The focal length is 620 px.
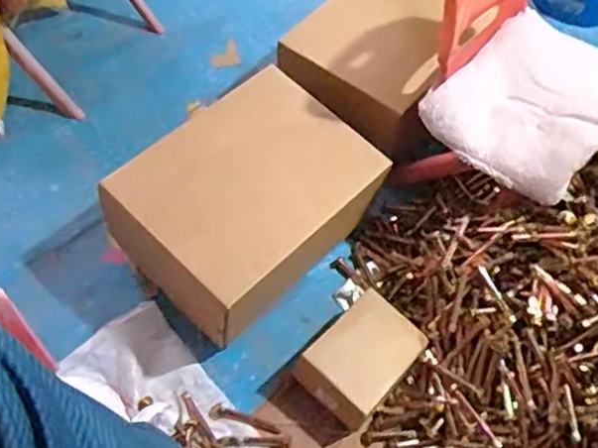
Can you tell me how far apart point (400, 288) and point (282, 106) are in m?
0.382

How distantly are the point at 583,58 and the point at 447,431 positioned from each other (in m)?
0.664

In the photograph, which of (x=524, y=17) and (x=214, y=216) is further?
(x=524, y=17)

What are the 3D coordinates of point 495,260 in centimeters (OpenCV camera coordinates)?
(32.3, 6.0, 103.0)

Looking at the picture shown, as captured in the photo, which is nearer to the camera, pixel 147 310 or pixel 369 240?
pixel 147 310

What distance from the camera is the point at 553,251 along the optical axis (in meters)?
0.986

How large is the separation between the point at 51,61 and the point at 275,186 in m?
0.743

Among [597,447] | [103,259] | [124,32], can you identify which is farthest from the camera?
[124,32]

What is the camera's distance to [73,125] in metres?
1.238

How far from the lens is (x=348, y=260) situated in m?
1.172

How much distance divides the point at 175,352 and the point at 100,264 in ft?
0.714

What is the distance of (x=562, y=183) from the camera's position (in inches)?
38.37

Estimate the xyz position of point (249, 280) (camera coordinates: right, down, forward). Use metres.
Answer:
(-0.073, 0.082, 0.910)

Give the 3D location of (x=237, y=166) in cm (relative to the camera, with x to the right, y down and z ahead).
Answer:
(-9.8, -9.2, 99.1)

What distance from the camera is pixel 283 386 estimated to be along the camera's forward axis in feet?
3.360

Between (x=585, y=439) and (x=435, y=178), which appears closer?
(x=585, y=439)

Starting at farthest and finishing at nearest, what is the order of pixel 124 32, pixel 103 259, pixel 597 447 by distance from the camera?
pixel 124 32, pixel 103 259, pixel 597 447

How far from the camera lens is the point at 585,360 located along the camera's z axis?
0.953 m

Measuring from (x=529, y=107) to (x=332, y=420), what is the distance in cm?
60.4

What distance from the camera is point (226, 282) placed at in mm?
905

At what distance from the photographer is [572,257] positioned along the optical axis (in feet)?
3.181

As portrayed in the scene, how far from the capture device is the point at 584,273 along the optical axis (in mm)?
963

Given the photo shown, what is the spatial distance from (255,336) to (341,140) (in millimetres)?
366
